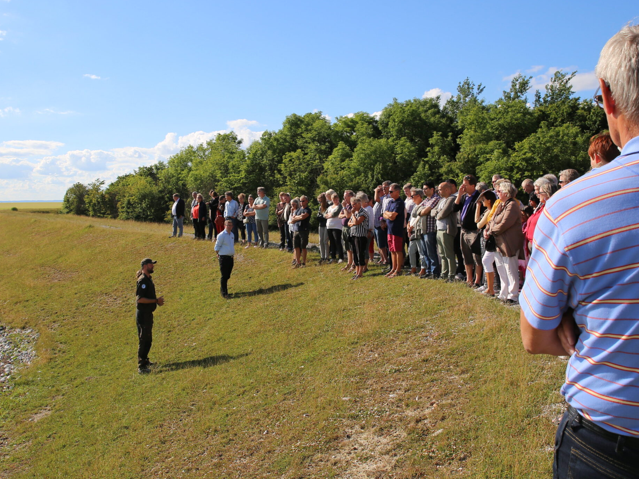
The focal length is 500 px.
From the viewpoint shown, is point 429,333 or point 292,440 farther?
point 429,333

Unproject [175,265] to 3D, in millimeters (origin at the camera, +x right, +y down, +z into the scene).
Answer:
(-6182, 1120, 21185)

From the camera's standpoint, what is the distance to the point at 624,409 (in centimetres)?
170

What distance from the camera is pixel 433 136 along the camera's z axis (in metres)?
53.6

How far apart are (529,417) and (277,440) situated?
12.2ft

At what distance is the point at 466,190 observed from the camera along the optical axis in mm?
11041

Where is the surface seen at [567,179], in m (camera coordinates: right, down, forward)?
(3.81, -0.93, 7.70)

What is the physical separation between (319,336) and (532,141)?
35.6 metres

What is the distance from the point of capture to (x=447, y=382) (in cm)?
784

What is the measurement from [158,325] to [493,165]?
34.5m

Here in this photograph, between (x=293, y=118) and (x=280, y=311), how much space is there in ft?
191

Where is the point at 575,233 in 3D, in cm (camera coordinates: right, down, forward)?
(85, -2, 167)

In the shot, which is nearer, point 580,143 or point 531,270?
point 531,270

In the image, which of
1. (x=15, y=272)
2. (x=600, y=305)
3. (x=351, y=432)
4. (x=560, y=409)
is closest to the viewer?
(x=600, y=305)

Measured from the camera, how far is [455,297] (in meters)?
10.8

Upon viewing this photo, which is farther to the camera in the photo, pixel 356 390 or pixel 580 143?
pixel 580 143

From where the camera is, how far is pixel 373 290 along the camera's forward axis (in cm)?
1293

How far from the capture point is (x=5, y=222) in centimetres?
5049

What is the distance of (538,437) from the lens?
5932 mm

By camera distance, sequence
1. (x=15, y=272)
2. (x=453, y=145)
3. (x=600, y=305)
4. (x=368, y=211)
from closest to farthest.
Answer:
(x=600, y=305)
(x=368, y=211)
(x=15, y=272)
(x=453, y=145)

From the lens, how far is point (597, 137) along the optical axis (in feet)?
15.8

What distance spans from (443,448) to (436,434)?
0.35m

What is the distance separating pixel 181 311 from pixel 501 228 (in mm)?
11187
